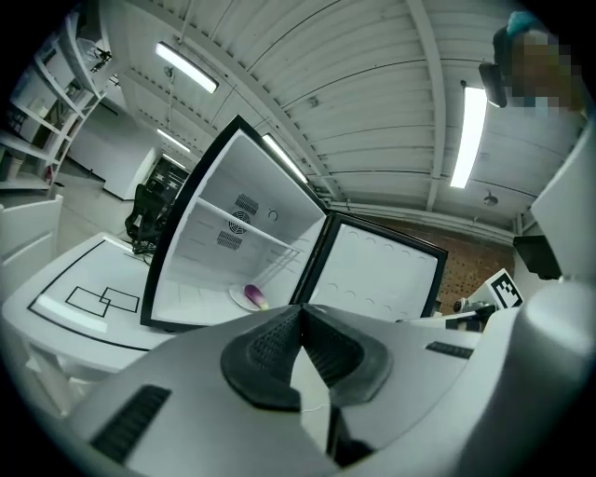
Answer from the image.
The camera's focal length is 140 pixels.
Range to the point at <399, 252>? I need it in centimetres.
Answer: around 38 cm
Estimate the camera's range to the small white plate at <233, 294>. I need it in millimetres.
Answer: around 447 mm
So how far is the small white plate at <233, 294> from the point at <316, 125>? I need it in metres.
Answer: around 2.32 m
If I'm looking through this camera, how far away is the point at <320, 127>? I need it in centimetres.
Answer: around 173 cm
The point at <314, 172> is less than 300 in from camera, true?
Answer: yes
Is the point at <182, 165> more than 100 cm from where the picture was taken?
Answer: yes
